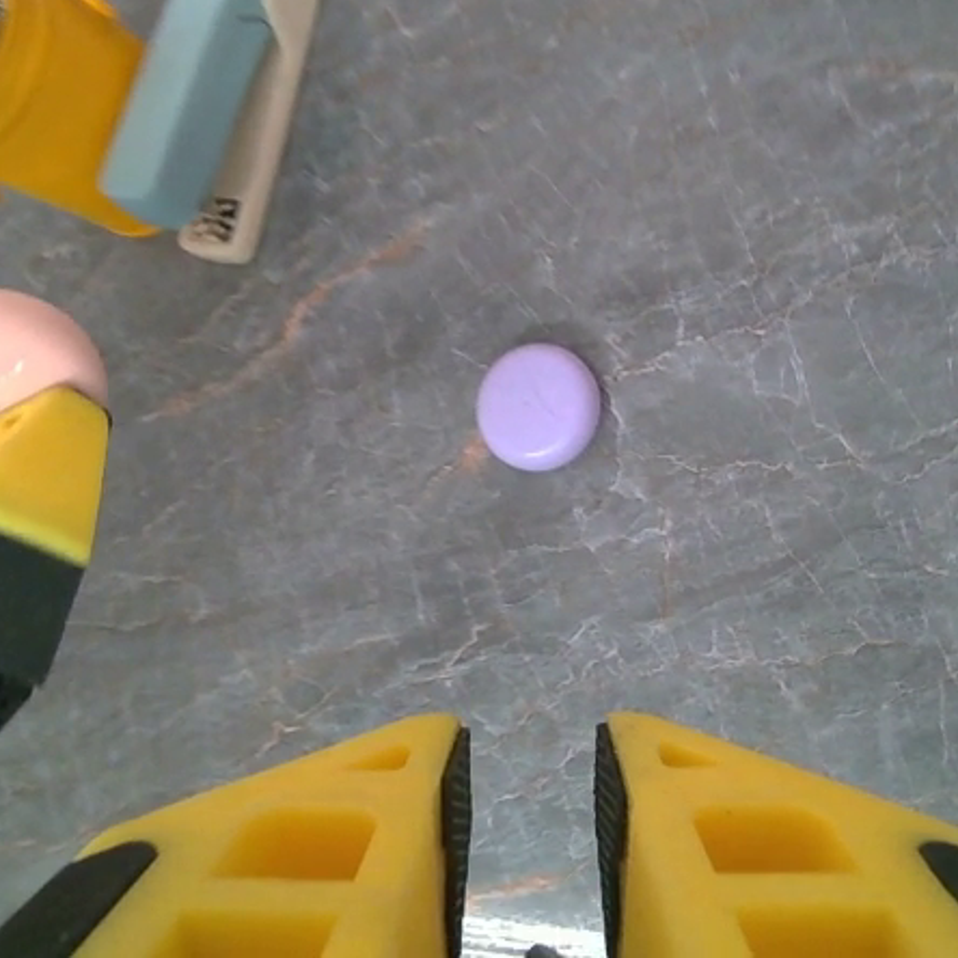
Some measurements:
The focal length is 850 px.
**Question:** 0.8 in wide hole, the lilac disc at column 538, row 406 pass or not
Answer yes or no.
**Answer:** no

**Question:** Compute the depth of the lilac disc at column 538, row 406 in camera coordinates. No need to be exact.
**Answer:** The depth is 0.32 m.

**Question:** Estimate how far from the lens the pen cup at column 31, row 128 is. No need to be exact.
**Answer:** I'd say 0.34 m.

